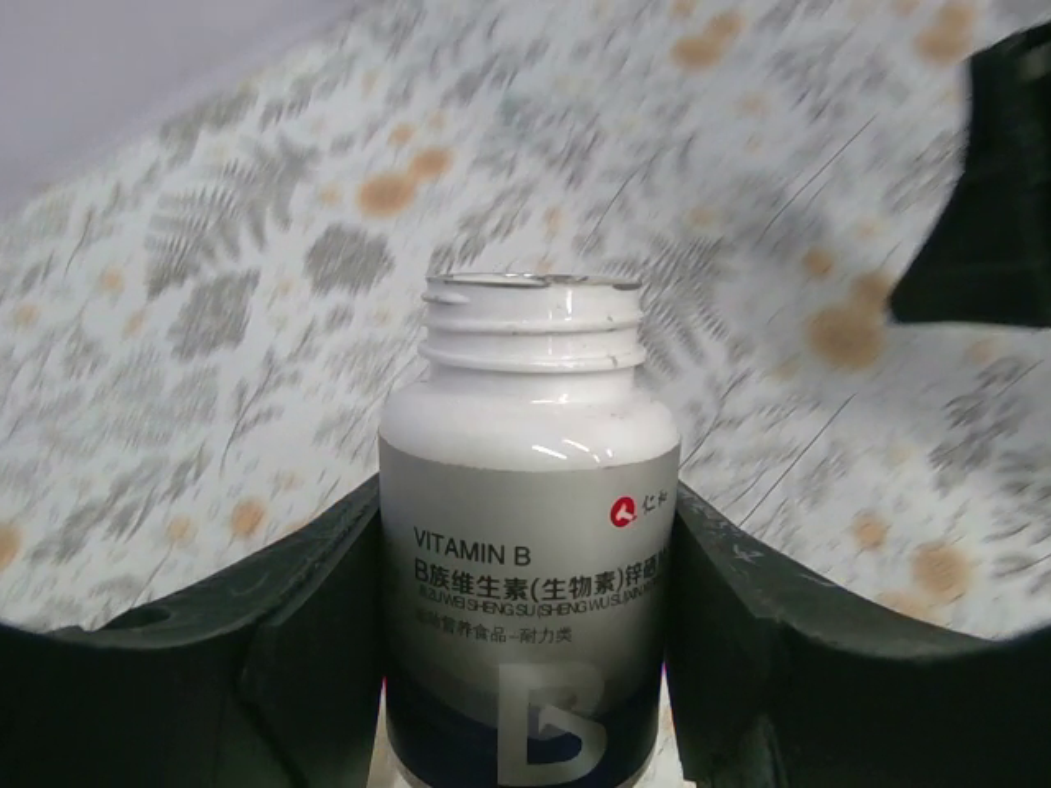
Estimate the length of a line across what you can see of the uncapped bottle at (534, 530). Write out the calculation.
Actual span: about 4.5 cm
Opposite edges: (383, 530), (670, 530)
Apparent span = 670 - 383 = 287 px
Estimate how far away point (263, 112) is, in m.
0.54
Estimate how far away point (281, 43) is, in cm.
57.1
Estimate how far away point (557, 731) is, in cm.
10.5
